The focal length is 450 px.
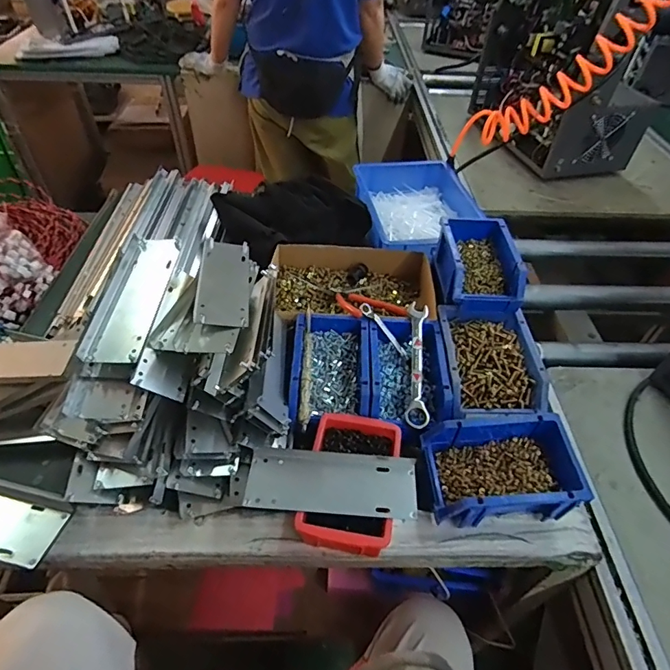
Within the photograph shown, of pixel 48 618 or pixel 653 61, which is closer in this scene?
pixel 48 618

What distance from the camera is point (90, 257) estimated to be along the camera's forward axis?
780 mm

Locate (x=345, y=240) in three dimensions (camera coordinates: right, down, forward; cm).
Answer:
(2.1, -18.7, 89.1)

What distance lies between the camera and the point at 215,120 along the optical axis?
1.668 m

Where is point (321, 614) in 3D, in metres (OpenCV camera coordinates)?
(-0.023, 0.482, 0.778)

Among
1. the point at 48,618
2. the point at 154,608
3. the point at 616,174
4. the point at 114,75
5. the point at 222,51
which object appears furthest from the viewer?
the point at 114,75

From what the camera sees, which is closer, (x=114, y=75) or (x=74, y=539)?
(x=74, y=539)

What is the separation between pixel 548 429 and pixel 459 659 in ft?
1.060

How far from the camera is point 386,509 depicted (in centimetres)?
46.6

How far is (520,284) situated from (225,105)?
1.385 meters

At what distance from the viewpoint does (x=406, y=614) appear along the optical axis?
62.3cm

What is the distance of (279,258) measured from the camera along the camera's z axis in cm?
79.3

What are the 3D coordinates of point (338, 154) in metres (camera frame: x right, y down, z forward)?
(0.011, -0.614, 1.536)

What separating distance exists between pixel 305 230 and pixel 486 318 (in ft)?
1.256

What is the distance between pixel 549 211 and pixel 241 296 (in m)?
0.807

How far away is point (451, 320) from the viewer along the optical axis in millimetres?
662

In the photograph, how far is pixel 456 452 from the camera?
1.792ft

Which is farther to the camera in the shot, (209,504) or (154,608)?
(154,608)

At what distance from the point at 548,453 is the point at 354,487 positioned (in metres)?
0.234

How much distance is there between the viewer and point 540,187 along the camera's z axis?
3.697 feet

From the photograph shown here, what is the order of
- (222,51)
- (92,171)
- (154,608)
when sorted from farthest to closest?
(92,171), (222,51), (154,608)

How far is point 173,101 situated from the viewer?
1.705 metres

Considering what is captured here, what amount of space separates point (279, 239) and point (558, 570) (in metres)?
0.621
